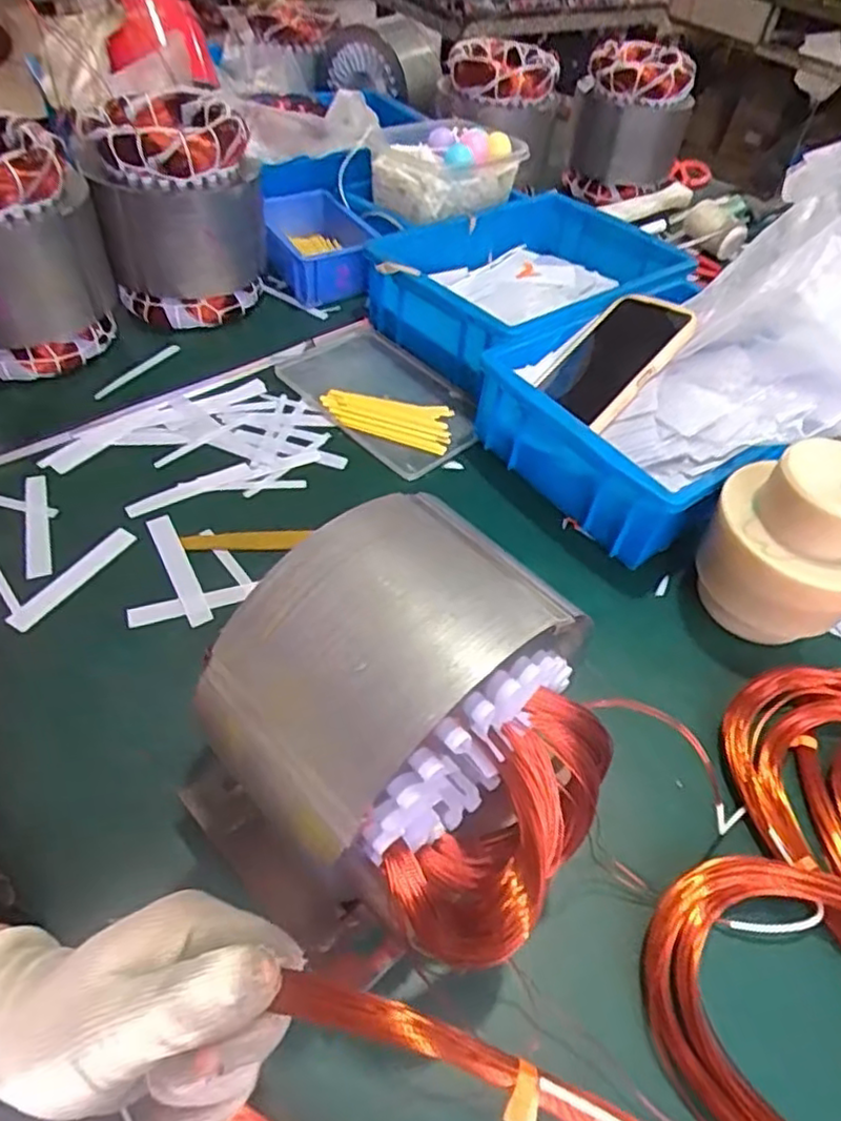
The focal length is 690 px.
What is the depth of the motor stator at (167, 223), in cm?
65.5
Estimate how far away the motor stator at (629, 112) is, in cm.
92.7
